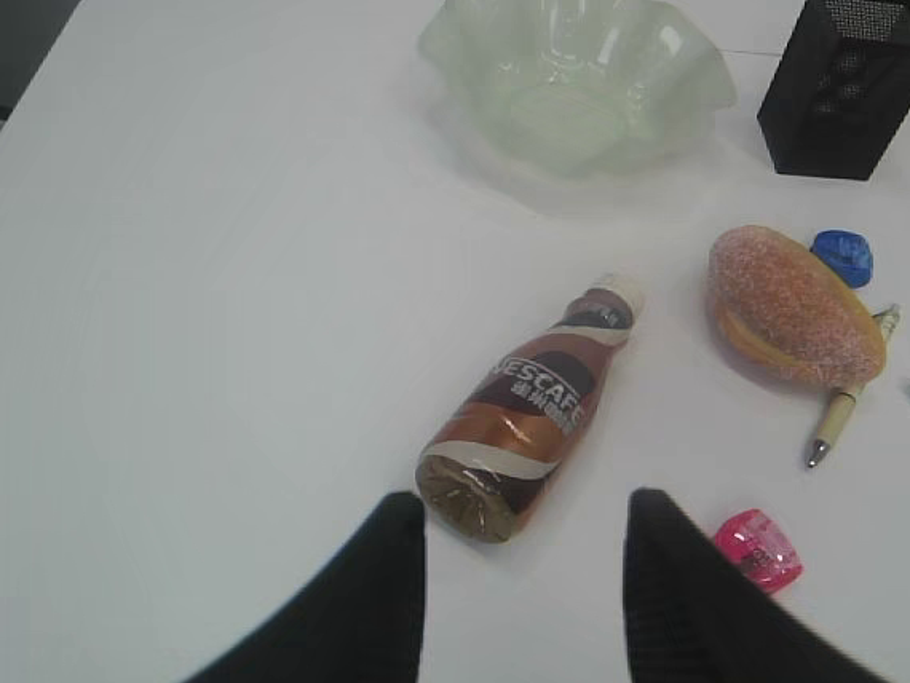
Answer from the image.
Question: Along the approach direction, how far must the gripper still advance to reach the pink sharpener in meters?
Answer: Something like 0.211 meters.

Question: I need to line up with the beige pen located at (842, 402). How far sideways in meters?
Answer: 0.179 meters to the right, approximately.

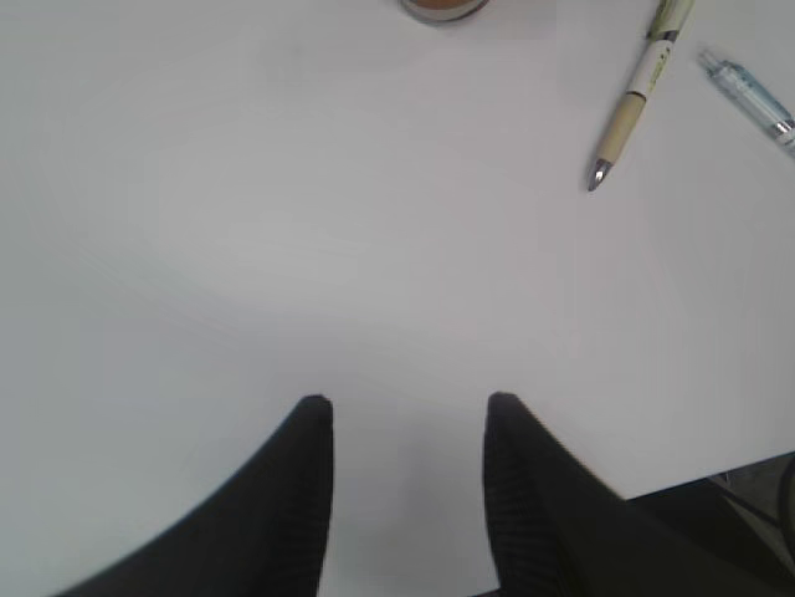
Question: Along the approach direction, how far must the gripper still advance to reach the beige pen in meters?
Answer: Something like 0.215 meters.

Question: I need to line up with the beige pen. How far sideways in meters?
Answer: 0.104 meters to the right, approximately.

